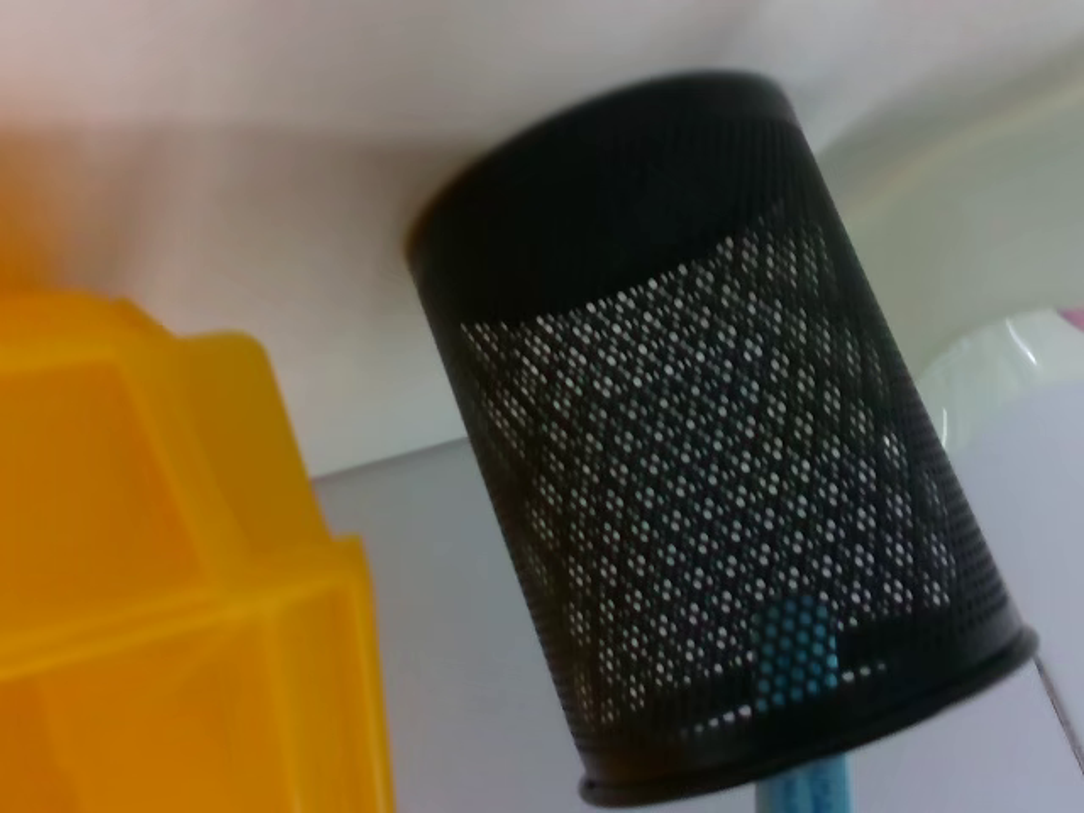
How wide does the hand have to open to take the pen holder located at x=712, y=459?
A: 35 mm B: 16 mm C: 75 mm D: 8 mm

C

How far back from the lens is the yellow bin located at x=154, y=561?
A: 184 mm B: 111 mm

B

